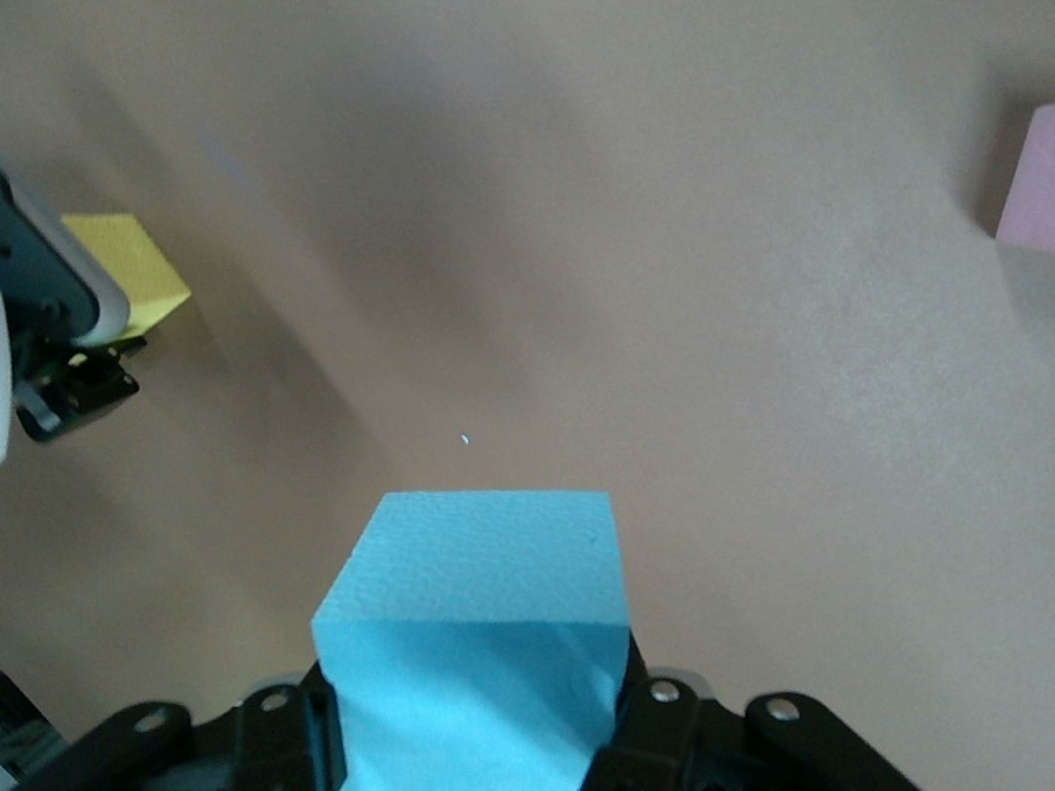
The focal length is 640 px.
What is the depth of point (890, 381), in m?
0.335
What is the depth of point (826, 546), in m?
0.370
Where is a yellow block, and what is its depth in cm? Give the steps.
Position in the image: (119, 243)
Edge pixels: (105, 215), (159, 320)
Apparent size = √((159 - 105)² + (320 - 215)²) = 118 px
Physical size ≈ 6.6 cm
Distance = focal length · physical size / apparent size = 640 · 6.6 / 118 = 35.8 cm
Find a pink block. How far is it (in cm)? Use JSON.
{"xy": [1027, 223], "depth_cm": 30.0}
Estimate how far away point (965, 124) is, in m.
0.294
